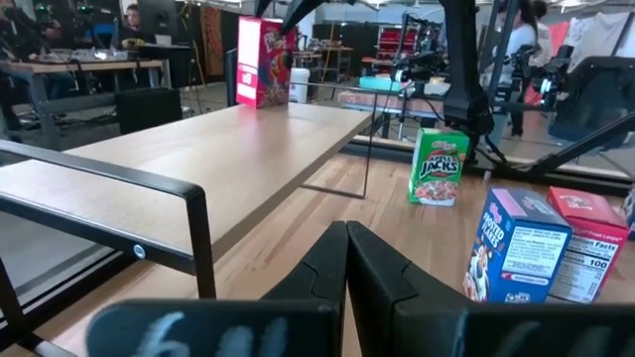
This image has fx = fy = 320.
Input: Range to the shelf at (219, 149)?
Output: roughly 29.8 cm
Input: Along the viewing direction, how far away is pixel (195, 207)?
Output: roughly 13.9 cm
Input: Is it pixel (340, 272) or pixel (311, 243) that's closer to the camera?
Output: pixel (340, 272)
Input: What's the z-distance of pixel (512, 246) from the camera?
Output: roughly 25.7 cm
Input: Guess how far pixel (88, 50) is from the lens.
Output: roughly 298.9 cm
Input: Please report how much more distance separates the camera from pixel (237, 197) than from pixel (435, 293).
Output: roughly 14.8 cm
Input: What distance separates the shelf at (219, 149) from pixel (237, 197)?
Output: roughly 10.6 cm
